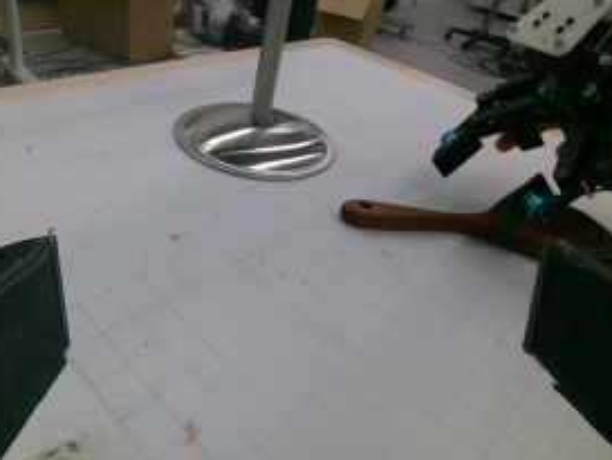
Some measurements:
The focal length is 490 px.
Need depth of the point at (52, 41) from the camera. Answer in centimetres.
I'd say 224.3 cm.
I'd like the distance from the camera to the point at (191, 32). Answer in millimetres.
About 2520 mm.
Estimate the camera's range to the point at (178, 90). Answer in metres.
Maybe 0.515 m.
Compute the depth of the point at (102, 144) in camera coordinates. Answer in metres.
Roughly 0.390 m from the viewpoint.
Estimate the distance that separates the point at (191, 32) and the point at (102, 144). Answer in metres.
Just about 2.382 m.
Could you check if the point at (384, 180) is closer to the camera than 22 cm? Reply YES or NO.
NO
